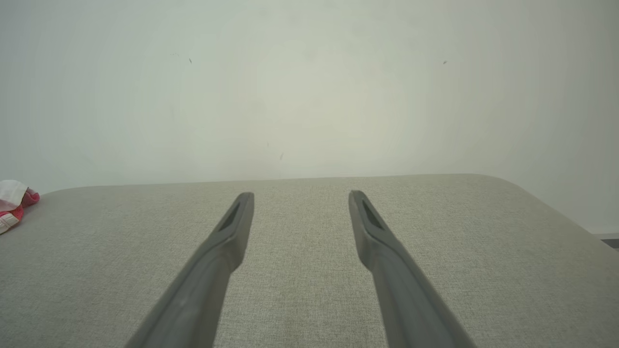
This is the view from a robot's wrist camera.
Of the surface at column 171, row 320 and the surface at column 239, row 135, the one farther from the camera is the surface at column 239, row 135.
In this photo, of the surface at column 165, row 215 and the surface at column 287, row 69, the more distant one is the surface at column 287, row 69.
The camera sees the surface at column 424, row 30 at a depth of 0.479 m.
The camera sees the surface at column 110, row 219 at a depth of 0.370 m.
